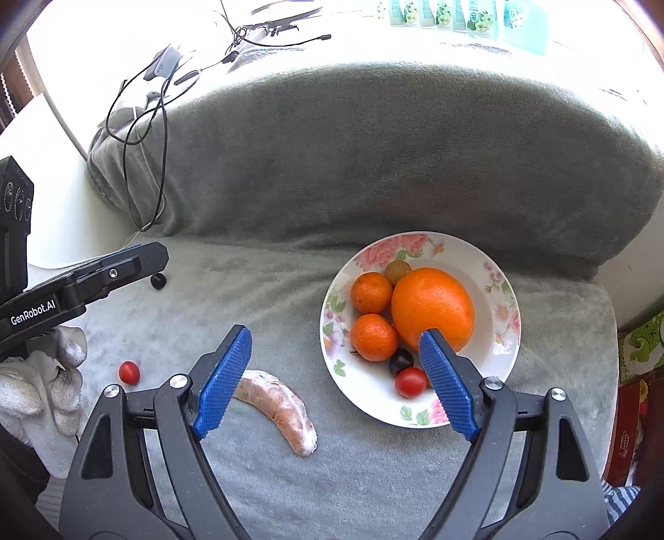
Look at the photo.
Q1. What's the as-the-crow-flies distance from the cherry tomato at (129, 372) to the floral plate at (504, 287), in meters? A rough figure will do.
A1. 0.44 m

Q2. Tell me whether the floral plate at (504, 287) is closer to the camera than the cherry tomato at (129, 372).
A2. Yes

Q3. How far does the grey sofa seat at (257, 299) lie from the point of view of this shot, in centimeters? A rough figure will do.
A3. 27 cm

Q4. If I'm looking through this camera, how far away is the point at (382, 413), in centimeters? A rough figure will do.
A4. 17 cm

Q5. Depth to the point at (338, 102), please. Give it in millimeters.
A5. 162 mm

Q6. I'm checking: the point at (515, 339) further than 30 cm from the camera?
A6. No

